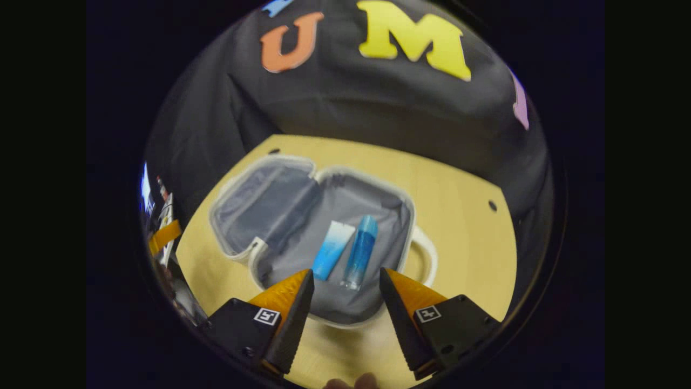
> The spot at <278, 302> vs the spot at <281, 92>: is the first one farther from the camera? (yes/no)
No.
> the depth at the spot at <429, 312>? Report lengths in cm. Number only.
7.0
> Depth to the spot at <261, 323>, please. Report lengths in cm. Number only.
6.2
